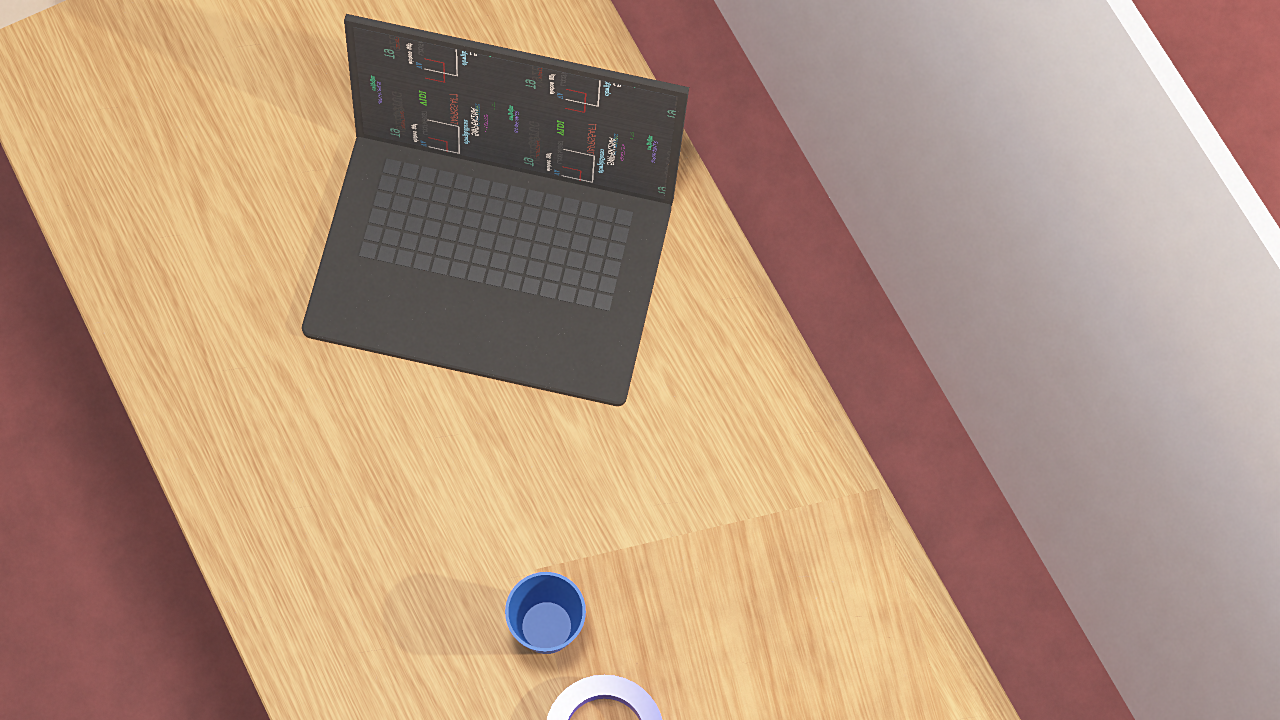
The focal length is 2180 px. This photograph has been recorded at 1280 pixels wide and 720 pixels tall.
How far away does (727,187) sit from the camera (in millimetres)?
3041

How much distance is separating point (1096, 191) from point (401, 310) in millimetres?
708

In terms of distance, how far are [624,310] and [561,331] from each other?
0.068m

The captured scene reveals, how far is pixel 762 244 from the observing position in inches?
118.73

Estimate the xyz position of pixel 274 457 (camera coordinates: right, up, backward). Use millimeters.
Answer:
(-365, -97, -2173)

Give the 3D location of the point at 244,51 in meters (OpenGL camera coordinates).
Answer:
(-0.420, 0.328, -2.310)

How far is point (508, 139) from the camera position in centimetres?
221.1

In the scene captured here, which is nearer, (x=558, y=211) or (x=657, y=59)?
(x=558, y=211)

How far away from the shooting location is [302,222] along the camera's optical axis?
2251mm

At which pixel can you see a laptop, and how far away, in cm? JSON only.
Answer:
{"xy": [498, 211], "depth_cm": 224.6}

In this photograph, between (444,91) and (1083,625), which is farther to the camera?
(1083,625)

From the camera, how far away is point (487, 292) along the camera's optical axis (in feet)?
7.282

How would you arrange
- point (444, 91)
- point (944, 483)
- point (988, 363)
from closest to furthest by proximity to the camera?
point (444, 91)
point (988, 363)
point (944, 483)

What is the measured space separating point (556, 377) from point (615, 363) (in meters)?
0.061

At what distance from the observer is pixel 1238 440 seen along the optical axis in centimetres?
212.0

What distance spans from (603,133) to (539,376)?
0.827ft

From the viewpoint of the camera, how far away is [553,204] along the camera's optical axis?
2.250m

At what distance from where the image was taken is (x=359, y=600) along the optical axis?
213.0 centimetres
